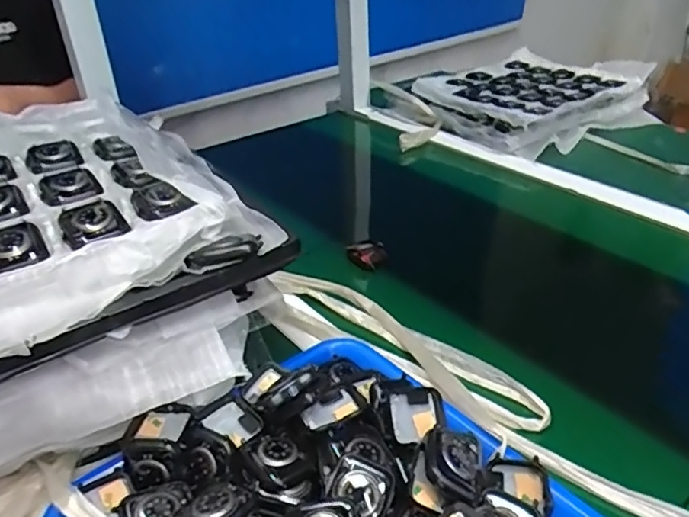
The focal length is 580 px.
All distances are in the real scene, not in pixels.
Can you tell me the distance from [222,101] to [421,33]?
26.02 inches

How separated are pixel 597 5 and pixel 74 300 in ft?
7.429

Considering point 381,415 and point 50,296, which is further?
point 381,415

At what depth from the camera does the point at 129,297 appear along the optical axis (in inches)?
14.00

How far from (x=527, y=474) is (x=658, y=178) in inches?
23.00

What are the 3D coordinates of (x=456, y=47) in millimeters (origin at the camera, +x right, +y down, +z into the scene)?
(369, -692, 1902)

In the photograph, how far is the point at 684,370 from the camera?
922 millimetres

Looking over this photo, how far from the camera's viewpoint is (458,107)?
895 millimetres

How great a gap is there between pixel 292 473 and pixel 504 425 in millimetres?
158

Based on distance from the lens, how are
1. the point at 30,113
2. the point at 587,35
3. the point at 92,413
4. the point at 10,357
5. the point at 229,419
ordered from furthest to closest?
the point at 587,35
the point at 30,113
the point at 229,419
the point at 92,413
the point at 10,357

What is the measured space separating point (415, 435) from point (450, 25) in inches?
65.69

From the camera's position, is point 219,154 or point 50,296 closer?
point 50,296

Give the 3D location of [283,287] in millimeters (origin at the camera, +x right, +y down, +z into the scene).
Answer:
(-59, 27, 553)

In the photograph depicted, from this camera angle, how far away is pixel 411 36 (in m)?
1.703

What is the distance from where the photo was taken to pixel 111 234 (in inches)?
14.58

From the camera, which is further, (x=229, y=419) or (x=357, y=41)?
(x=357, y=41)

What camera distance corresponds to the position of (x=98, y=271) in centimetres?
35.4

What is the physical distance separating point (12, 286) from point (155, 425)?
13.0 cm

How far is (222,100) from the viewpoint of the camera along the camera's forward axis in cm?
144.0

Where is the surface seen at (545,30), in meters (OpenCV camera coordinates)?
(0.709, -0.806, 2.045)

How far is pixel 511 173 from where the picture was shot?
832 mm

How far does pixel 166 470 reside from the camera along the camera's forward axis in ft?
1.206

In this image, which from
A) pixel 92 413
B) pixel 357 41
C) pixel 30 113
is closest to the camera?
pixel 92 413
